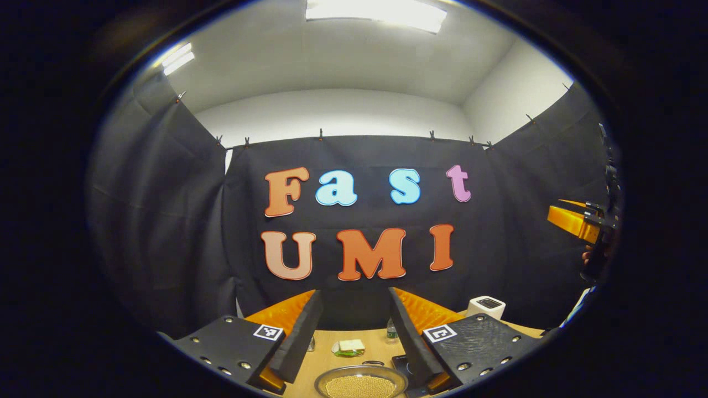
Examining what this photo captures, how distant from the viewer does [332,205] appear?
2.922 feet

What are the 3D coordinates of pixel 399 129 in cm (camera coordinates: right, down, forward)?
(50.7, -92.0, 176.5)

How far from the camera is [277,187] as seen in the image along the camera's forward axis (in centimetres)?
90.3

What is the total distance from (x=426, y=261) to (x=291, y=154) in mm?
1008

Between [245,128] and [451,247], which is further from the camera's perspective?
[245,128]

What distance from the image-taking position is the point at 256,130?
1.598m

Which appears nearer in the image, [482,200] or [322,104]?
[482,200]

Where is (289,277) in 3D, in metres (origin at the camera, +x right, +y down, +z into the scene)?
(-0.335, 0.444, 0.794)

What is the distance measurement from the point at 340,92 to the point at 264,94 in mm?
1072

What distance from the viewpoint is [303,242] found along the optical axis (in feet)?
2.737

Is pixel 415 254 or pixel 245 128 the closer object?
pixel 415 254

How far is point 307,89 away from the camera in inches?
71.95

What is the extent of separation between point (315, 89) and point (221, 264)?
235.6 cm

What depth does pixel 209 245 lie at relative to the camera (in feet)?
2.205

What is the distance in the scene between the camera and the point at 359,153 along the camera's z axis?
97.5 centimetres

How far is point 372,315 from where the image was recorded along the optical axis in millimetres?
756

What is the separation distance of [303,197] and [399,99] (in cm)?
196.6

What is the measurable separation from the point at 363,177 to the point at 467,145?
0.853m

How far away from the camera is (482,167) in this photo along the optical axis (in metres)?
0.998

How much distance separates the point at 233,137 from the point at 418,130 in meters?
2.105

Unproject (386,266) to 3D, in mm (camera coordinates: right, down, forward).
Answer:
(161, 360, 813)
